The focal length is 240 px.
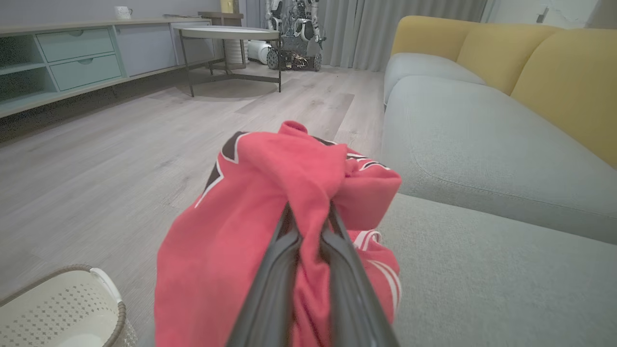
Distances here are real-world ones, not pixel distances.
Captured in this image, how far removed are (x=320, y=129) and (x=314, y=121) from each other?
134 millimetres

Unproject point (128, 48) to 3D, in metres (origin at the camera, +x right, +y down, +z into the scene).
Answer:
(-1.249, -0.935, 1.565)

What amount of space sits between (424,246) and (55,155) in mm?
1575

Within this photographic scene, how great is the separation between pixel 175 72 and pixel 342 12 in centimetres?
224.9

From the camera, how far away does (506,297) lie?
8.79 inches

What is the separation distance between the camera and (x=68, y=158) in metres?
1.05

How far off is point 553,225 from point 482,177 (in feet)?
0.52

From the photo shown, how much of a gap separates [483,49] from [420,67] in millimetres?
555

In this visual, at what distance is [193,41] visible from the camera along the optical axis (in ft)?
6.73

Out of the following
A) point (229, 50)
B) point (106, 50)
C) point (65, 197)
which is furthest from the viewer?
point (229, 50)

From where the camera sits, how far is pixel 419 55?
2.10 metres

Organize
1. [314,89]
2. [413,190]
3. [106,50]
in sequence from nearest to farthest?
[413,190]
[106,50]
[314,89]

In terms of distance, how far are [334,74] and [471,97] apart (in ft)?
7.32

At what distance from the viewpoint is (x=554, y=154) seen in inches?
21.26

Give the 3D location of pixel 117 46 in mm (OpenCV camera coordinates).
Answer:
(-1258, -900, 1477)

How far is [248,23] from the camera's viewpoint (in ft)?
11.16

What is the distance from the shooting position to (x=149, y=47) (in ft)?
5.63

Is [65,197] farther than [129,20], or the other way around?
[129,20]

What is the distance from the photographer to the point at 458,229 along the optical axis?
0.31 meters

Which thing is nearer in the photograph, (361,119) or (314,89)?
(361,119)

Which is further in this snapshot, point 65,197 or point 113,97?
point 113,97

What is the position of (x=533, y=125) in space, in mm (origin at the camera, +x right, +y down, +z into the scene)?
(727, -190, 730)

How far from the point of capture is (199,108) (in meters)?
1.65
